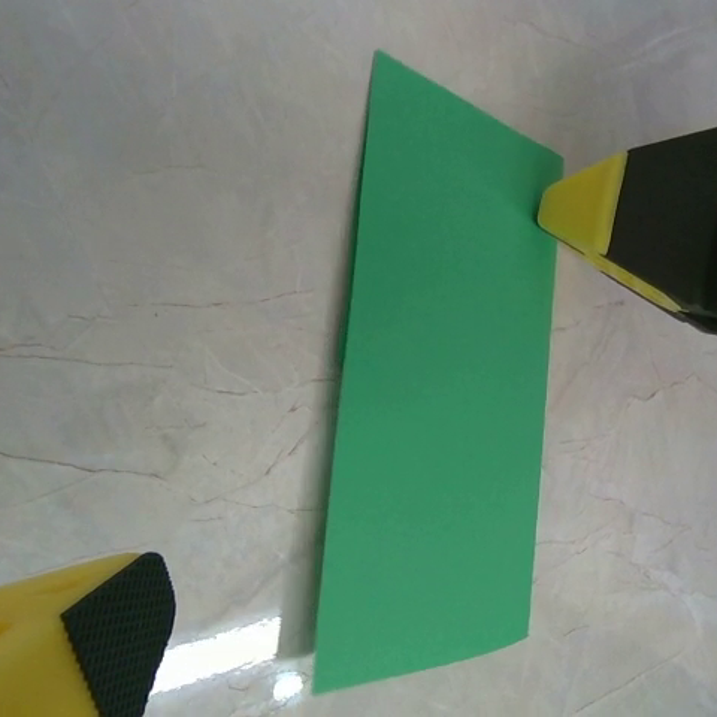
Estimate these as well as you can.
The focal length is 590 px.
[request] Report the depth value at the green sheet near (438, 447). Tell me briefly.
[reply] Seen from the camera, the green sheet near (438, 447) lies at a depth of 20 centimeters.
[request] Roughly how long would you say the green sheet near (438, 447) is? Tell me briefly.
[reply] The actual length of the green sheet near (438, 447) is close to 19 centimeters.
